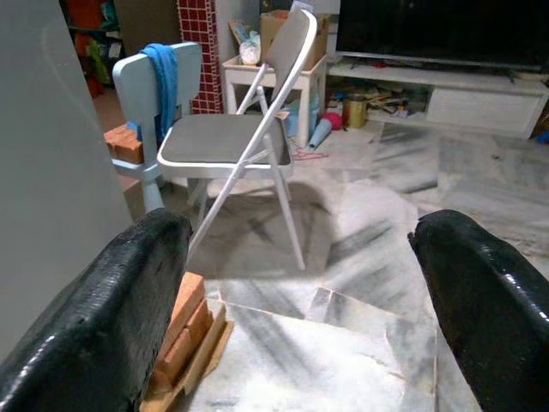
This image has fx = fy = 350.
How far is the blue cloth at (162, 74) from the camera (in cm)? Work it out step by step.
Actual span ≈ 24.0 cm
Edges: (157, 44), (172, 125)
Span in pixels = sqrt((172 - 157)^2 + (125 - 44)^2) = 82 px
Distance = focal length * actual span / span in pixels = 350 * 24.0 / 82 = 102.4 cm
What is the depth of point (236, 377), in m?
0.870
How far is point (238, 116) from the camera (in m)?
1.185
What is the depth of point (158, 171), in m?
1.127
